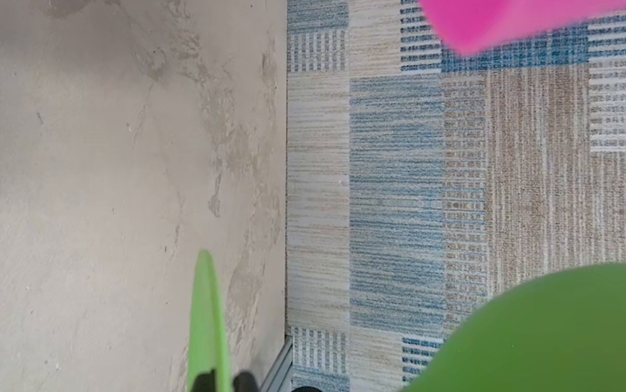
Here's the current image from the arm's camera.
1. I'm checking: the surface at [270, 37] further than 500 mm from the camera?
Yes.
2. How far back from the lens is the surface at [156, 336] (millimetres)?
315 mm.
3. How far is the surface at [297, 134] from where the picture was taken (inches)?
31.1 in.
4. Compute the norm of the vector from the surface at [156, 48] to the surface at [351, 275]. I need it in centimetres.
56.9 cm.
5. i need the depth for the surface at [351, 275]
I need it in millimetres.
789 mm.
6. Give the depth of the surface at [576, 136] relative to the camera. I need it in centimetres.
71.4 cm.
